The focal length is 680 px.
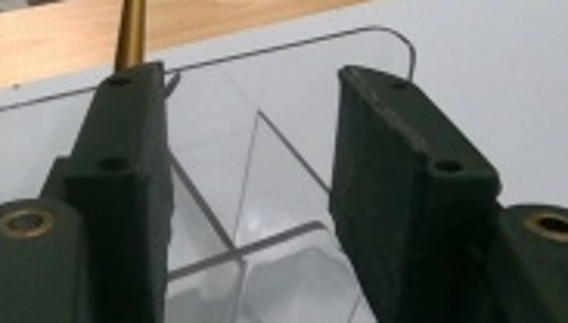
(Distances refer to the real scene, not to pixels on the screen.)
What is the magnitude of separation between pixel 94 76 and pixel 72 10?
4.08 inches

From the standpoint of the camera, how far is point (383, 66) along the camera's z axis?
208 millimetres

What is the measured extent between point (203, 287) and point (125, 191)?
64 millimetres

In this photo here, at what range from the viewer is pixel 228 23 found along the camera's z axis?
1.411ft

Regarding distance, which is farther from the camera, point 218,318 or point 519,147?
point 519,147

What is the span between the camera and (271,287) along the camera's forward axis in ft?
0.50

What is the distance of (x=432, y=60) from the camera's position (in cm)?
39.5

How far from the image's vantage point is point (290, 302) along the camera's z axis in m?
0.16

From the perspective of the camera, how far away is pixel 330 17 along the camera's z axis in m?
0.41

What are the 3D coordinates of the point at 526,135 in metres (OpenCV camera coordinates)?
(0.122, -0.013, 0.357)

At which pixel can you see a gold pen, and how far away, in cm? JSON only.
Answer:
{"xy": [131, 10], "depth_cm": 15.8}

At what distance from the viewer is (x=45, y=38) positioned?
0.39 meters

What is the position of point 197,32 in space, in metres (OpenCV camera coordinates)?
(-0.055, -0.079, 0.415)

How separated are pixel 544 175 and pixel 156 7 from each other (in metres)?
0.25

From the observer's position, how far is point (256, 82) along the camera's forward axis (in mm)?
194

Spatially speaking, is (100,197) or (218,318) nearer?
(100,197)

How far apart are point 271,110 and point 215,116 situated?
0.02 m
